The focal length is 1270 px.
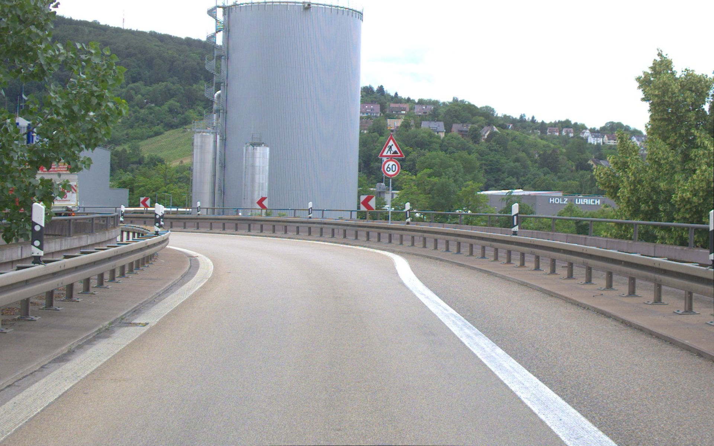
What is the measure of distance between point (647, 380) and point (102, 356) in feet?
16.6

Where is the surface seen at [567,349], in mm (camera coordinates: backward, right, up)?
(-13010, 2170, -1333)

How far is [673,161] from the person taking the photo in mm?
29237

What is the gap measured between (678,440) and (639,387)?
7.46 feet

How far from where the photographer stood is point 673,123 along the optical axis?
30.8 meters

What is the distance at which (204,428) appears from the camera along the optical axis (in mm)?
8461

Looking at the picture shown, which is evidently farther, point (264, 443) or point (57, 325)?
point (57, 325)

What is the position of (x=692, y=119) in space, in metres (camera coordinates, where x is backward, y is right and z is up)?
(-30.49, 8.08, 2.36)

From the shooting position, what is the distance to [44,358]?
11426mm

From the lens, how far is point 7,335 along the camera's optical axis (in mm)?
12781

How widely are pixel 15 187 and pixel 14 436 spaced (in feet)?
21.4

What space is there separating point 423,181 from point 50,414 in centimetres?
3231

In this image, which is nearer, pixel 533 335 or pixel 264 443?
pixel 264 443

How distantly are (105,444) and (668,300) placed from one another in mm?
10674

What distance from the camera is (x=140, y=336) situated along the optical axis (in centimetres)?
1387

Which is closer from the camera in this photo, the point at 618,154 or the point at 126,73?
the point at 126,73

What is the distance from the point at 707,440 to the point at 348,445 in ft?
7.61

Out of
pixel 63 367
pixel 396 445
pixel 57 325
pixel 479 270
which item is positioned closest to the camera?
pixel 396 445

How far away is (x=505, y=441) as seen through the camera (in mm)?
8117

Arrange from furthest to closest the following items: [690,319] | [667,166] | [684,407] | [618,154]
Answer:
[618,154]
[667,166]
[690,319]
[684,407]

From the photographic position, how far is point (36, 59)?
13.7 meters

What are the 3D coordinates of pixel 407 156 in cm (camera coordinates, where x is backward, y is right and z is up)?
(-4078, 170, 197)

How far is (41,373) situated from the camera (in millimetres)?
10636
